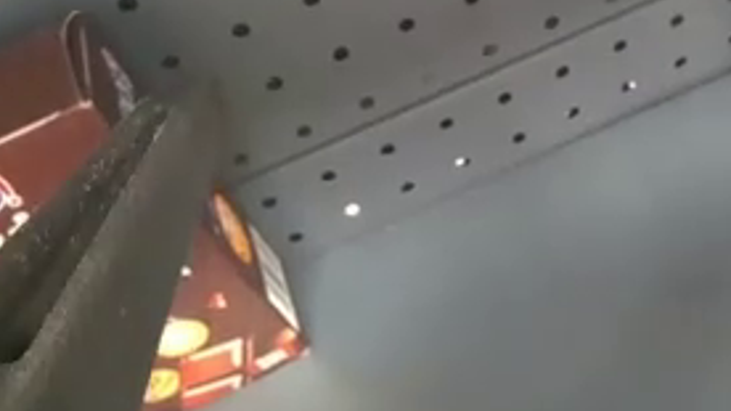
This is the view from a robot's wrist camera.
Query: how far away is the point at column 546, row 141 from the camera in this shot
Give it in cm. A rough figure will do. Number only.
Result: 36
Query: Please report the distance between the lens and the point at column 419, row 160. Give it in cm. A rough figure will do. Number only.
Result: 35
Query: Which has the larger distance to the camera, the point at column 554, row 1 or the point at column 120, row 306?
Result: point at column 554, row 1
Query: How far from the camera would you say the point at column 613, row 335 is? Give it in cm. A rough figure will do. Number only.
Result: 31
